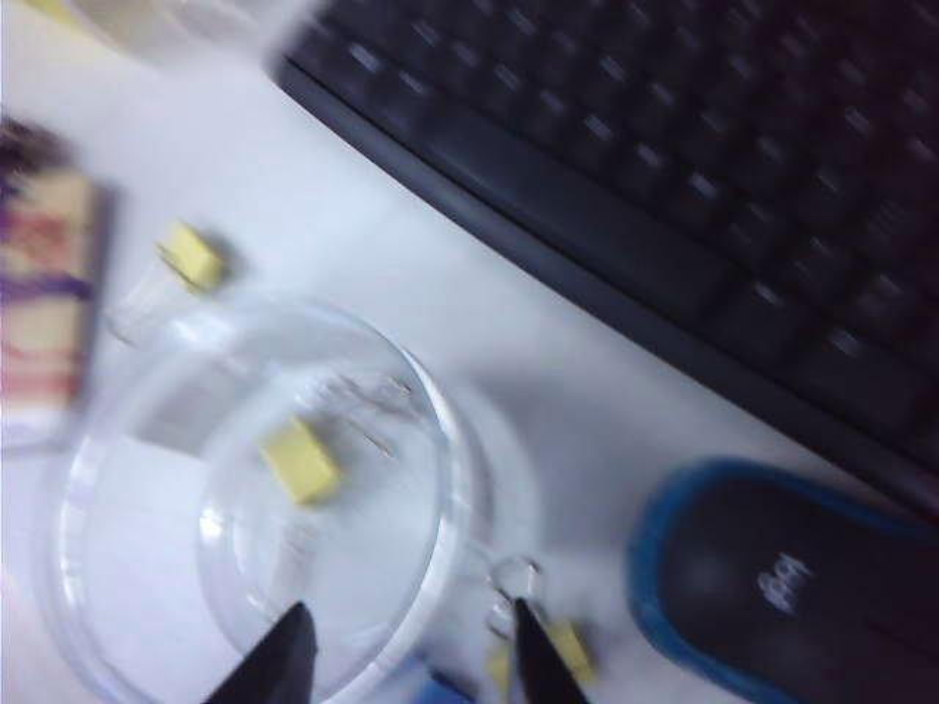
**Question:** how much to move the arm left or right and up or down so it lines up with the keyboard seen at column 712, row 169
Use a full sentence.
**Answer:** The horizontal and vertical correction to target the keyboard is 76 mm right and 23 mm up.

**Question:** What's the approach distance from the fingertips to the keyboard? Use a full sentence.
**Answer:** Moving straight along its axis, the tool tip reaches the level of the keyboard after 139 mm.

